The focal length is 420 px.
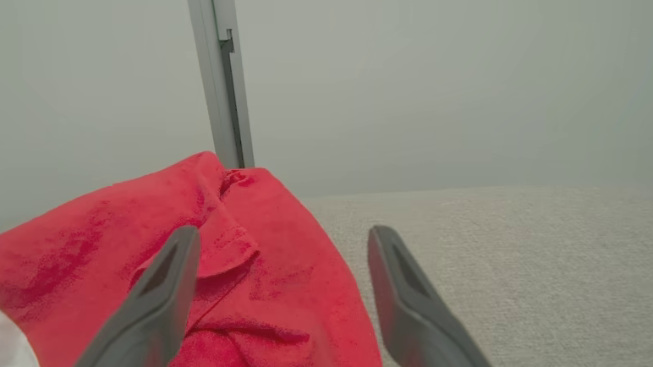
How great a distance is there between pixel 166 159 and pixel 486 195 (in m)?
0.522

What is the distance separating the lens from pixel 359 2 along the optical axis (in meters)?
0.623

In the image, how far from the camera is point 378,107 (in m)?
0.690

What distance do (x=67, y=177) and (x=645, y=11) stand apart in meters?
0.954

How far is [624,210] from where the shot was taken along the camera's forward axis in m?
0.374

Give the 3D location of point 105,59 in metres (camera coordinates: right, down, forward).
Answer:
(-0.350, -0.197, 0.633)

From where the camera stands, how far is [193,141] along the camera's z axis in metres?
0.699

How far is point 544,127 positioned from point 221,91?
1.707ft

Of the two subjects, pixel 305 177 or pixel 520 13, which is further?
pixel 305 177

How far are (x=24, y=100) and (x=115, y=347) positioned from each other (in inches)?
30.27

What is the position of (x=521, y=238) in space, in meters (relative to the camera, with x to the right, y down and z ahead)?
(0.146, 0.042, 0.334)

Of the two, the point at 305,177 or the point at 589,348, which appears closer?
the point at 589,348

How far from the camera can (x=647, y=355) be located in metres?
0.225

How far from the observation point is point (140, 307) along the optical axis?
7.5 centimetres

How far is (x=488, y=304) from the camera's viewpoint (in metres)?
0.262

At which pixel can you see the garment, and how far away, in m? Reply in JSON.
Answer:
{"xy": [258, 284], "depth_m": 0.182}

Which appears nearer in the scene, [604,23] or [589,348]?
[589,348]

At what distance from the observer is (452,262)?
30.2 cm
